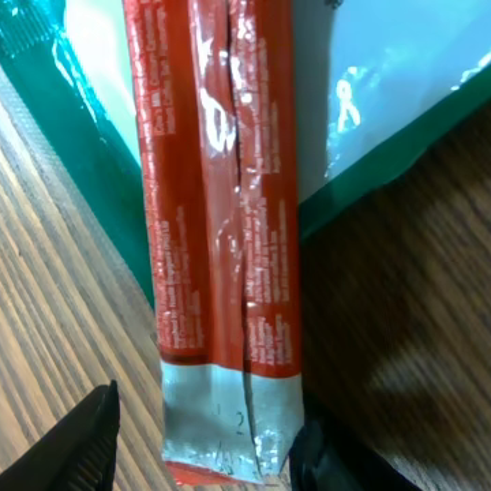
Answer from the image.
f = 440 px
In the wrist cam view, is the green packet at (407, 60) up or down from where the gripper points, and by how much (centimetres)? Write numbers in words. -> up: seven centimetres
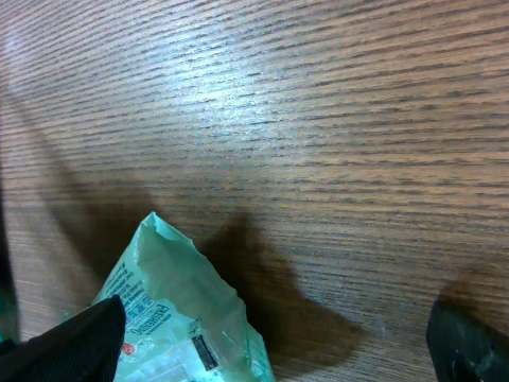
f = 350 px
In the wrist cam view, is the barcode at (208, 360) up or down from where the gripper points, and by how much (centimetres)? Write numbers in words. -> down: two centimetres
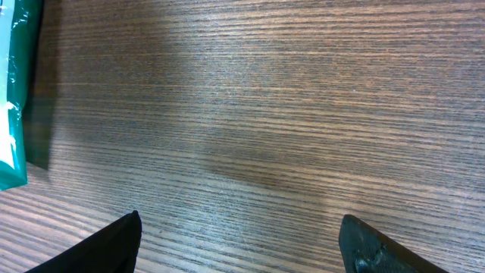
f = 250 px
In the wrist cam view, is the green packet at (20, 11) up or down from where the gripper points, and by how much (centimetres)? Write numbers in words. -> up: eight centimetres
